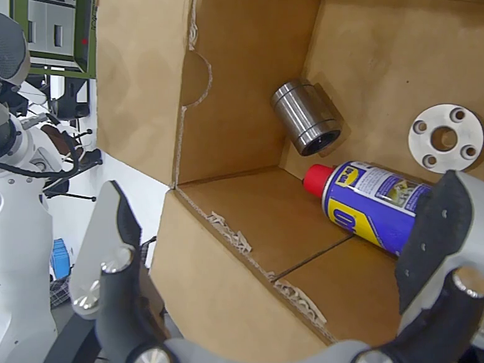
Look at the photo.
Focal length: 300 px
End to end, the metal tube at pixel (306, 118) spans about 0.08 m.
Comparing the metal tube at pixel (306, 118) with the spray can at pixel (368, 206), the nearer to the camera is the spray can.
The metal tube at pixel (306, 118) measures 0.05 m across.
